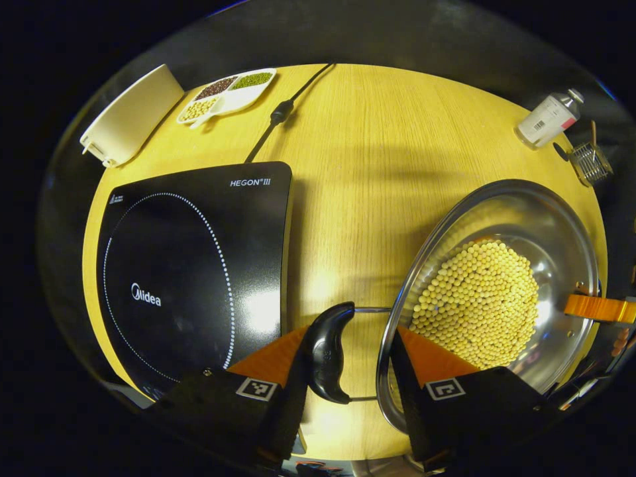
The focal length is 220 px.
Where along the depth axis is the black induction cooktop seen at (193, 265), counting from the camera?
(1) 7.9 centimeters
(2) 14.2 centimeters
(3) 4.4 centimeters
2

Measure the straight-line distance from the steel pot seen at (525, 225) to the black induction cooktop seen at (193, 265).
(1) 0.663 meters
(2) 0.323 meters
2

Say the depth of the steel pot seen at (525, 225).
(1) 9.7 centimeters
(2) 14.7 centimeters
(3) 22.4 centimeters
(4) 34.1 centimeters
2

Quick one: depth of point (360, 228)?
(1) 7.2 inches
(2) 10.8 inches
1

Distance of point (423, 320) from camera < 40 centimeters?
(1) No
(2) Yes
2

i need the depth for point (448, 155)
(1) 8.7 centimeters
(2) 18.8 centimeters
2

